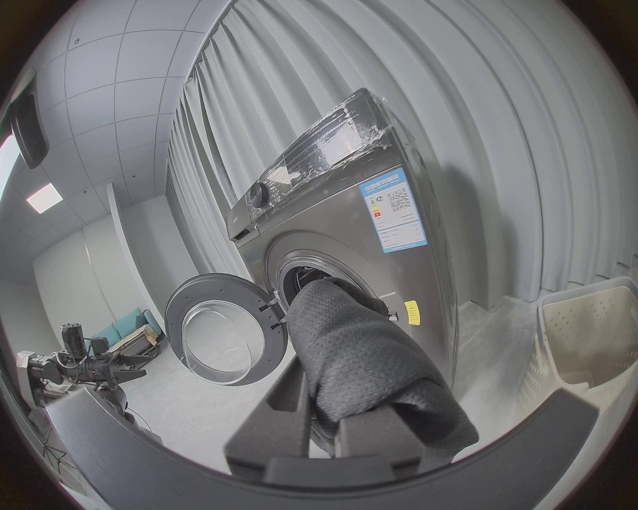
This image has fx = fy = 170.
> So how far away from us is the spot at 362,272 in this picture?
314 millimetres
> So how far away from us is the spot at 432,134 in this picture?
544 millimetres
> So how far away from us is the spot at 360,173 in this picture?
229 millimetres
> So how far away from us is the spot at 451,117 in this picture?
425 millimetres
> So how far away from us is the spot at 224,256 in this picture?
1762 millimetres
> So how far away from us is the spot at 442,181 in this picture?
604 millimetres
